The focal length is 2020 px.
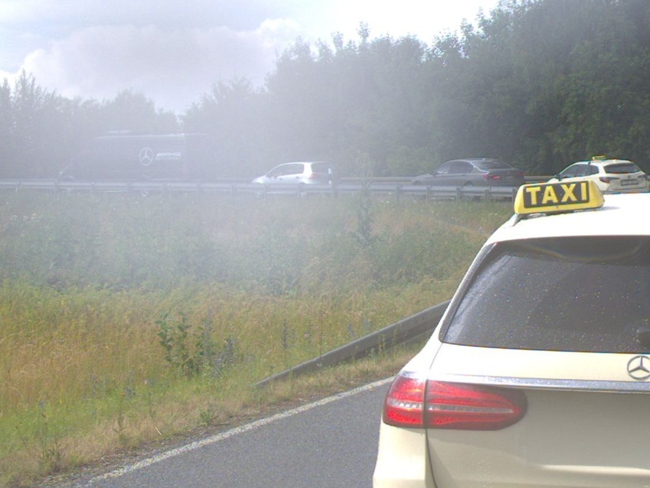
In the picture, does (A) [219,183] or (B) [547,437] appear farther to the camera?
(A) [219,183]

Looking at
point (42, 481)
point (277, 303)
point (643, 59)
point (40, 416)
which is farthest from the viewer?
point (643, 59)

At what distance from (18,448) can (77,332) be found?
8235 millimetres

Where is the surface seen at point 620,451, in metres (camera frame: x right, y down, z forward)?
(0.82, 0.58, 5.63)

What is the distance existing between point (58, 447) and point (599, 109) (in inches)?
2484

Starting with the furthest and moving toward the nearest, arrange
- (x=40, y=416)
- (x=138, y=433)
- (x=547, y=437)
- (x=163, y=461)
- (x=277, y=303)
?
(x=277, y=303)
(x=40, y=416)
(x=138, y=433)
(x=163, y=461)
(x=547, y=437)

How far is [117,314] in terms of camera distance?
79.5 ft

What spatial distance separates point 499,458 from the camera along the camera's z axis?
5.75 m

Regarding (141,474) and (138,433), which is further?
(138,433)

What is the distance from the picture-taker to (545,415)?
5.74 m

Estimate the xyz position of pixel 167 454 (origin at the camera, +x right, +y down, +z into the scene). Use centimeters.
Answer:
(-90, 119, 1158)

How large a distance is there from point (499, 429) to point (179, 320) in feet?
57.5

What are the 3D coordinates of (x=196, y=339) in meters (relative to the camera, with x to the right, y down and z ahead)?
(-1.28, 0.94, 20.15)

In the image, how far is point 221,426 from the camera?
41.7 feet

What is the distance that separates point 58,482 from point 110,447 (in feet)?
4.05

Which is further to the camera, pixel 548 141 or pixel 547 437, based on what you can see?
pixel 548 141

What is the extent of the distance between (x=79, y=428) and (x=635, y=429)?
764 cm

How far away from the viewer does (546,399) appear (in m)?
5.64

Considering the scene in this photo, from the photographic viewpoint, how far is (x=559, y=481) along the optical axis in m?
5.69

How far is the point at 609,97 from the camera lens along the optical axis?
72.7 m

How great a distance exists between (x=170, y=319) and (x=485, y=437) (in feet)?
57.5

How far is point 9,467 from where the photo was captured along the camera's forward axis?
37.2 feet

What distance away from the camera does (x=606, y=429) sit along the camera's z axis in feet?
18.6
